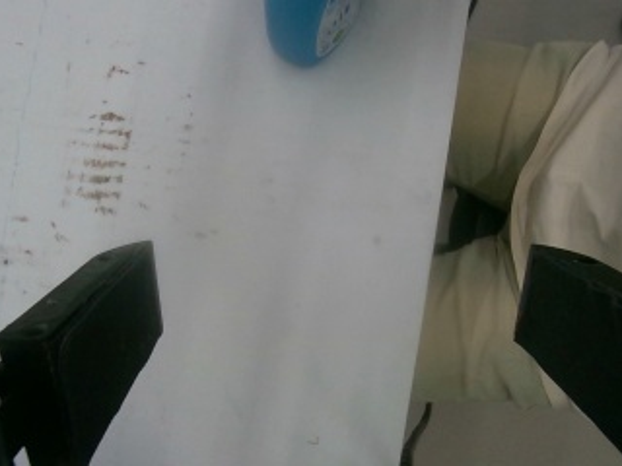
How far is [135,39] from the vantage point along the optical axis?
0.295 m

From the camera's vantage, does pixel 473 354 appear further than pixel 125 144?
Yes

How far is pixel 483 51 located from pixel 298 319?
0.348 m

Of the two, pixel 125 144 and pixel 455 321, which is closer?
pixel 125 144

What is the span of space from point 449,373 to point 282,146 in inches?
10.15

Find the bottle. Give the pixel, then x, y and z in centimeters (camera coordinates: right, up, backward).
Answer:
[311,24], at (0.0, 11.9, -23.9)

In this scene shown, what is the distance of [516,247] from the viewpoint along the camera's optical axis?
0.409 m

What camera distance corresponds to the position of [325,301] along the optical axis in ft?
0.966

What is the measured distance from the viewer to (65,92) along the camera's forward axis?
292 millimetres

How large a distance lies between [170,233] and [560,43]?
1.397 ft

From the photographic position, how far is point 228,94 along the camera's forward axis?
0.973 ft

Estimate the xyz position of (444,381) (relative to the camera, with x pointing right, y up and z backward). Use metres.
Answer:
(0.123, -0.138, -0.393)

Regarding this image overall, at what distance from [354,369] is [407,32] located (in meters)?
0.243

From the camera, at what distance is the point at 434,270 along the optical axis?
1.409ft

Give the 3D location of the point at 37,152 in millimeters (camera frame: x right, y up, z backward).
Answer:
(-194, 57, -289)

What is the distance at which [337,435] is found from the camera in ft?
0.956

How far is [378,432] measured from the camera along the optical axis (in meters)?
0.293
